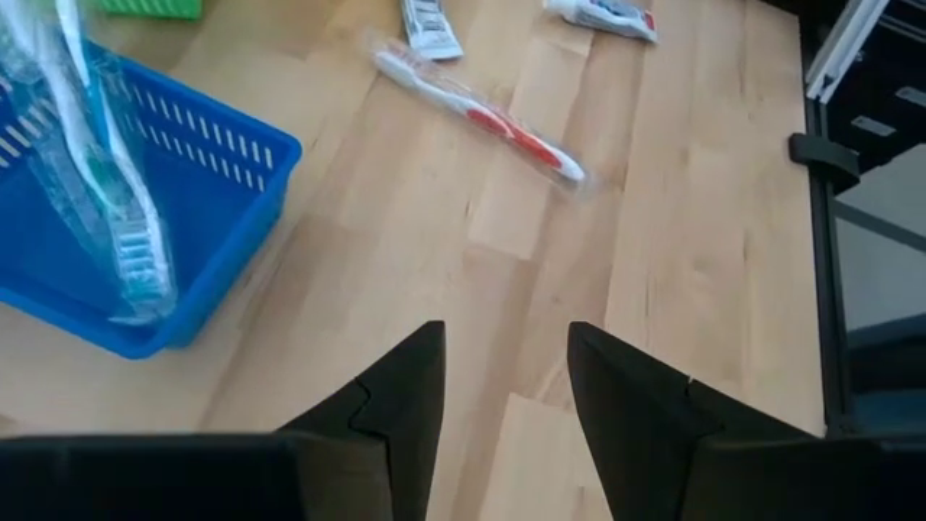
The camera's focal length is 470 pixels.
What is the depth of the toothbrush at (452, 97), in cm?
32.0
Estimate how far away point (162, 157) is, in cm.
25.8
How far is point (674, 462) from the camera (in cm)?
6.2
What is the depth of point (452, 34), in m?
0.33
